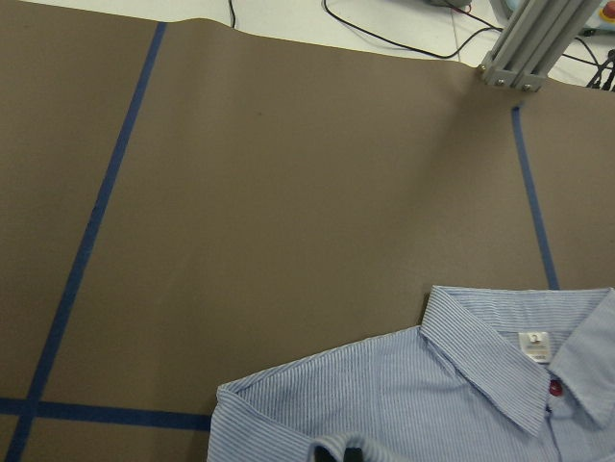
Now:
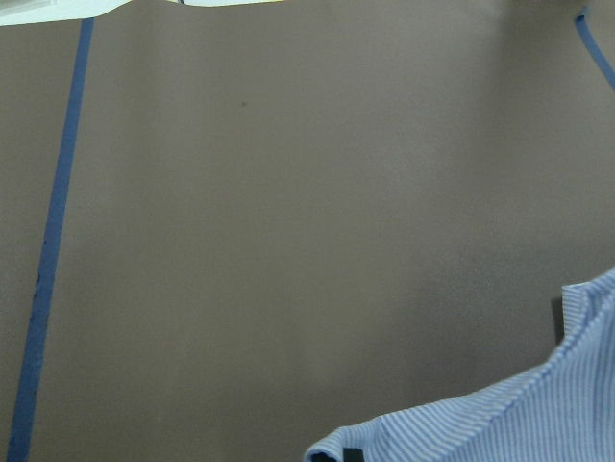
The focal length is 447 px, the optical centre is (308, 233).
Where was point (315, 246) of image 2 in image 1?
[283, 222]
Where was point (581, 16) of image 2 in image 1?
[517, 108]
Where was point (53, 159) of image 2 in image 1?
[119, 121]
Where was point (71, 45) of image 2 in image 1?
[146, 40]
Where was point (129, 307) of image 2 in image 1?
[153, 231]
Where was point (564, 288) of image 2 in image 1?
[434, 286]
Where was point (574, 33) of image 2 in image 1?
[508, 118]
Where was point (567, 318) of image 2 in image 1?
[428, 303]
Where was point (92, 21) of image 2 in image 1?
[165, 25]
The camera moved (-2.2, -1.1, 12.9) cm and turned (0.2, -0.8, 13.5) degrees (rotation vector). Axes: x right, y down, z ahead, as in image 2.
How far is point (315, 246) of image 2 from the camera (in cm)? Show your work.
Same point in image 1: (283, 222)
Lens distortion: small
Corrected for the turn = (283, 222) rotated by (-0.2, 0.8, -13.5) degrees = (288, 229)
Disparity in x = 288 − 315 = -27 px
Pixels from centre = 288 − 308 = -20 px
Depth = (focal length × move right − pixels from centre × move ahead) ÷ disparity = (447 × (-2.2) − (-20) × 12.9) ÷ (-27) = (-983.4 − (-258)) ÷ (-27) = -725.4 ÷ (-27) = 26.9 cm
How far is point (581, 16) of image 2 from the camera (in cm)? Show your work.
Same point in image 1: (517, 108)
Lens distortion: small
Corrected for the turn = (517, 108) rotated by (-0.2, 0.8, -13.5) degrees = (489, 63)
Disparity in x = 489 − 581 = -92 px
Pixels from centre = 489 − 308 = 181 px
Depth = (focal length × move right − pixels from centre × move ahead) ÷ disparity = (447 × (-2.2) − 181 × 12.9) ÷ (-92) = (-983.4 − 2334.9) ÷ (-92) = -3318.3 ÷ (-92) = 36.1 cm
